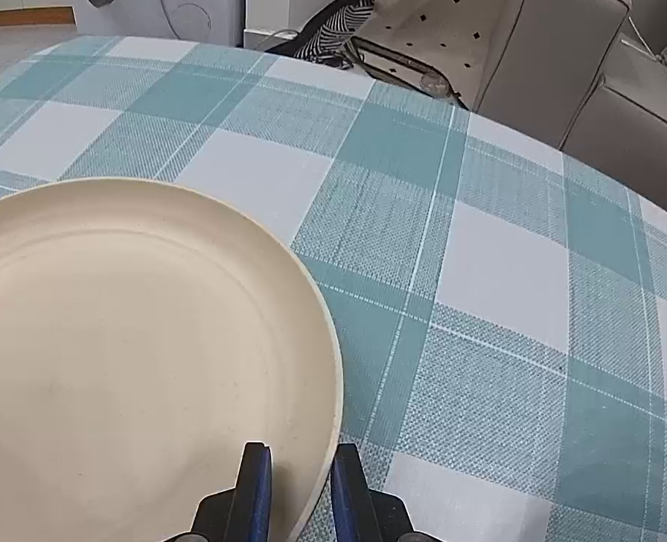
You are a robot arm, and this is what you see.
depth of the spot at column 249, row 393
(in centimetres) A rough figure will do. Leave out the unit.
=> 15
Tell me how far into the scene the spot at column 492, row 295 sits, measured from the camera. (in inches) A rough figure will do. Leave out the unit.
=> 9
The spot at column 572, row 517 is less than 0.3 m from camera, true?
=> yes
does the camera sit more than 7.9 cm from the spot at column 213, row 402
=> yes
